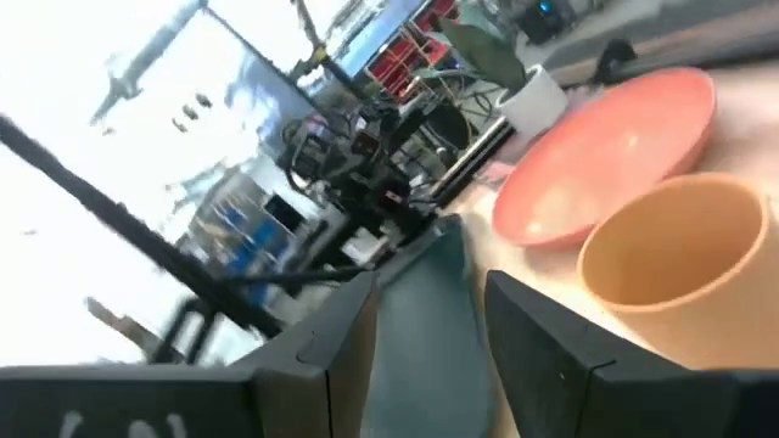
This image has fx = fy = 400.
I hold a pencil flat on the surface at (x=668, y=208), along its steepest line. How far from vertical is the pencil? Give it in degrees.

14

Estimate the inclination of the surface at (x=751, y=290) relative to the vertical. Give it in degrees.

5

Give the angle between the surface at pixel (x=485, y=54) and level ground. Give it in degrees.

88

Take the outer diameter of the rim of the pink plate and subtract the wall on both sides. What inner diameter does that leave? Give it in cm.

23.3

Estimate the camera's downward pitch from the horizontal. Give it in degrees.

13

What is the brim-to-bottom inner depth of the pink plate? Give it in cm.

3.1

